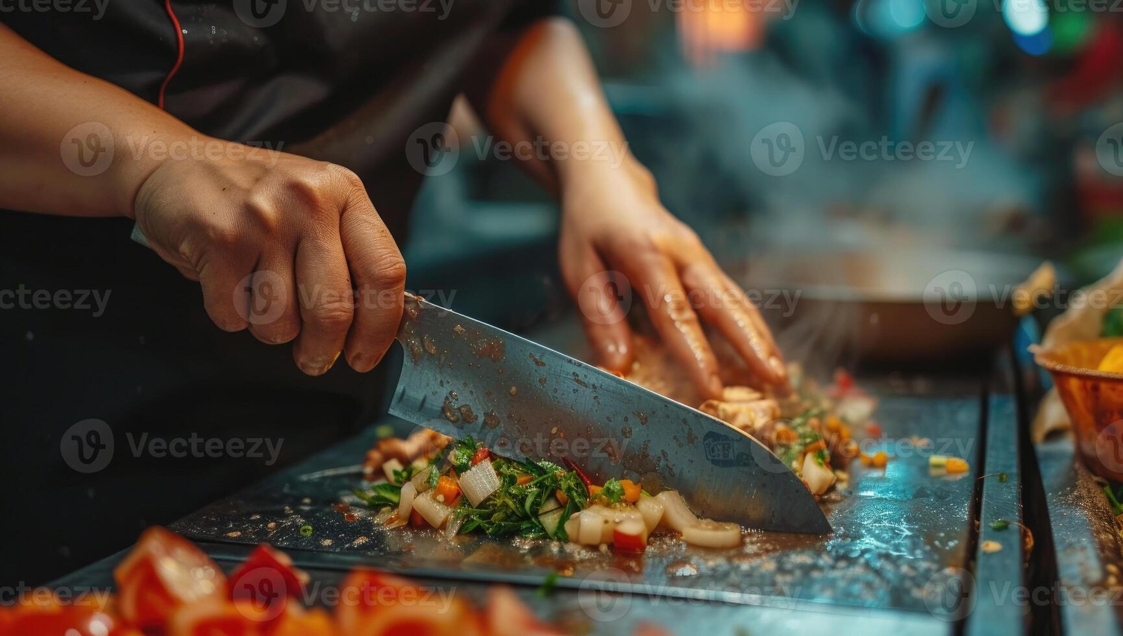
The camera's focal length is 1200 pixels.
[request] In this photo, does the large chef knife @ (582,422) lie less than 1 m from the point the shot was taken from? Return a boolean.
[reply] True
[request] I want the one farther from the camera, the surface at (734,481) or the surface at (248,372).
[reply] surface at (248,372)
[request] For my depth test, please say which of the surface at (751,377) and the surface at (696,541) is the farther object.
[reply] surface at (751,377)
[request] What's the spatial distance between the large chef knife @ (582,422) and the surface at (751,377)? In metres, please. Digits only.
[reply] 0.126
